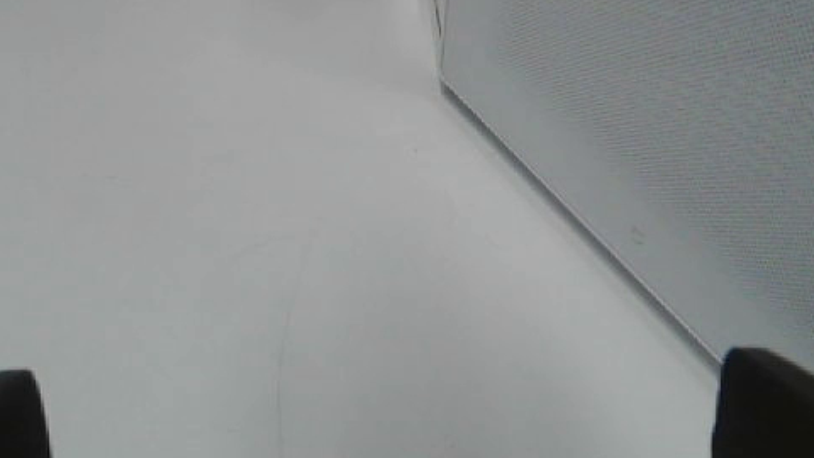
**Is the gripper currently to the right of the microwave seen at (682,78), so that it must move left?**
No.

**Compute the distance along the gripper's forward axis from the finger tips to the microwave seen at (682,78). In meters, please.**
0.250 m.

